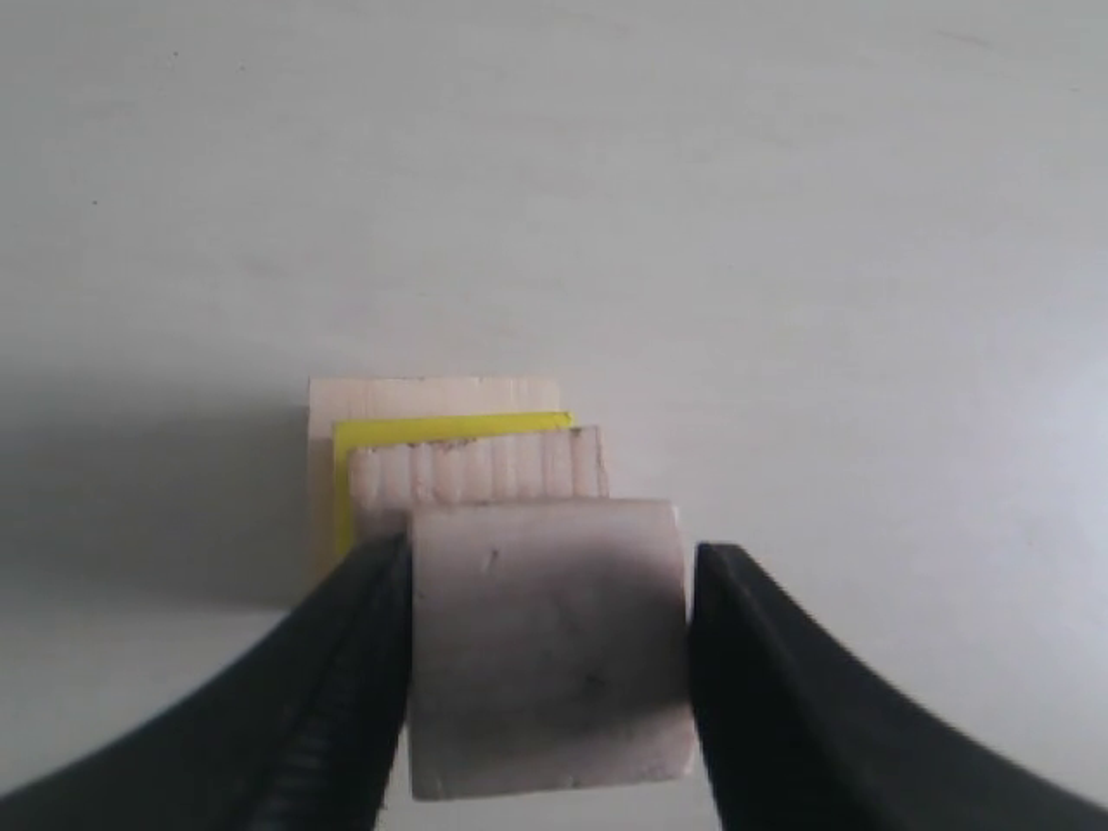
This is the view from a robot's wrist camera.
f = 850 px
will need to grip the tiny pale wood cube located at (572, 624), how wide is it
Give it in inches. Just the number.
1.3

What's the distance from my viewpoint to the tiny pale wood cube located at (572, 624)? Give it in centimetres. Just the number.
9.1

